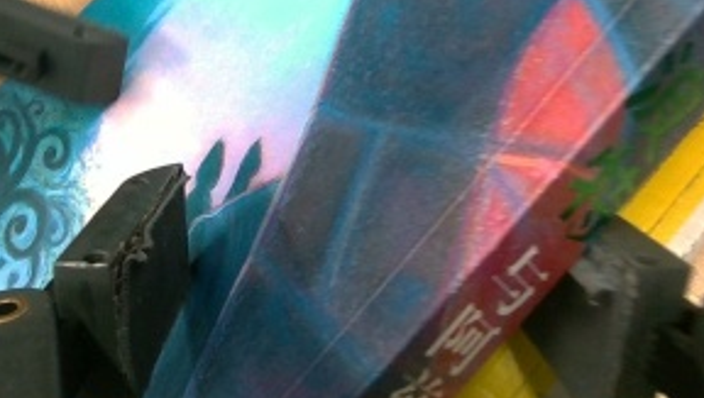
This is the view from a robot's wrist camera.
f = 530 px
**Question:** how far away is pixel 387,113 from the camera in this shot
**Answer:** about 103 millimetres

**Question:** Pixel 668,233 further away than pixel 636,382?
**Answer:** yes

**Question:** Please report the distance between the lens and pixel 463,286.
**Answer:** about 80 millimetres

**Question:** Tell me the distance from the viewpoint to pixel 375,184.
**Answer:** about 96 millimetres

**Question:** Of pixel 671,374 and pixel 162,150, which one is farther from the camera?
**Answer:** pixel 162,150

**Question:** How much distance lies between pixel 387,113 and pixel 375,184, point to point?
**Answer:** about 16 millimetres

**Question:** How far is pixel 668,233 to pixel 463,286?
**Answer:** about 59 millimetres

**Question:** Can you measure pixel 636,382 to pixel 162,150?
**Answer:** about 110 millimetres

